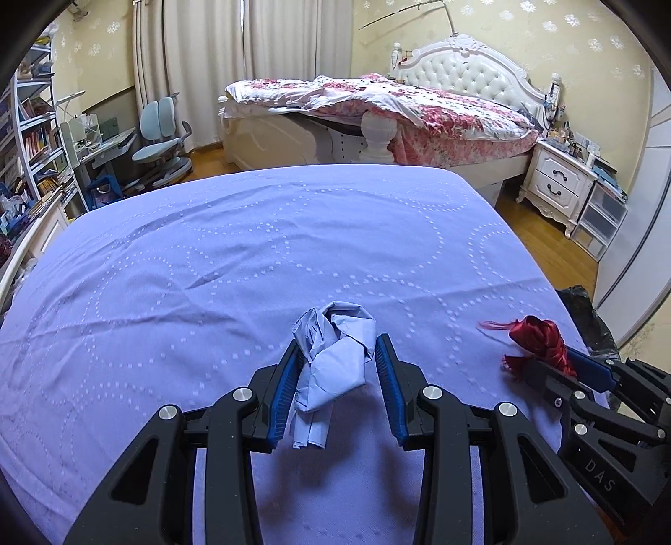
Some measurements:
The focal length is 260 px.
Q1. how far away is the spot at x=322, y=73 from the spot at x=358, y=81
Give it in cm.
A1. About 91.7 cm.

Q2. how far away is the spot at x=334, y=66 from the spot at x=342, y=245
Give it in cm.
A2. About 335.9 cm.

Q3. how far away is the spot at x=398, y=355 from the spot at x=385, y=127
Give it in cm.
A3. About 58.0 cm.

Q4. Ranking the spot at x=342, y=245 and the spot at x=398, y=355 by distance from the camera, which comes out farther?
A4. The spot at x=342, y=245 sits farther back.

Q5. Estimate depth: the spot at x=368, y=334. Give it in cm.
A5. I'd say 11.2 cm.

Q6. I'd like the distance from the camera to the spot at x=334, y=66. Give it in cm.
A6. 233.2 cm from the camera.

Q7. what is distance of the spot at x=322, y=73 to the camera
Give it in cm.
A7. Roughly 233.6 cm.

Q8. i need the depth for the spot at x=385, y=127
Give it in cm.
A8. Roughly 54.1 cm.

